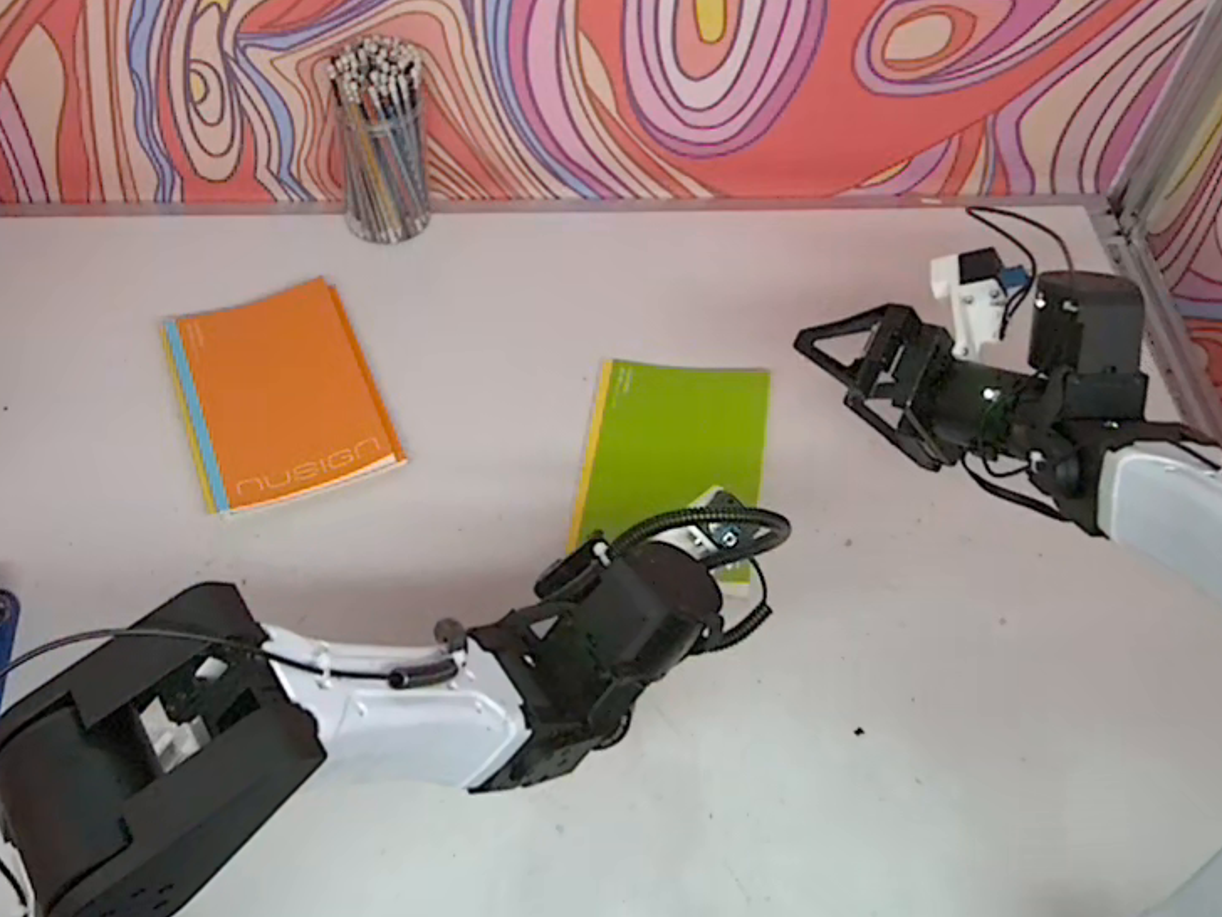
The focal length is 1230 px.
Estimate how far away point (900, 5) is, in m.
1.097
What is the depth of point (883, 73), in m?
1.161
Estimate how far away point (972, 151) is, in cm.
123.4
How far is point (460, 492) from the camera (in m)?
0.997
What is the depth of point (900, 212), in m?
1.259
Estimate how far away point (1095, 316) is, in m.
0.731
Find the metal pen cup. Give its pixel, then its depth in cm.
(385, 116), 109.0 cm
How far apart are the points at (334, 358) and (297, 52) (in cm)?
28.6
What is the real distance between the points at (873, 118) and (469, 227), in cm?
40.7
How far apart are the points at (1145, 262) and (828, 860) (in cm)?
73.3
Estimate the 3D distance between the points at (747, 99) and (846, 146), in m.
0.115
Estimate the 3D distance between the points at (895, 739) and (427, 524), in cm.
38.5
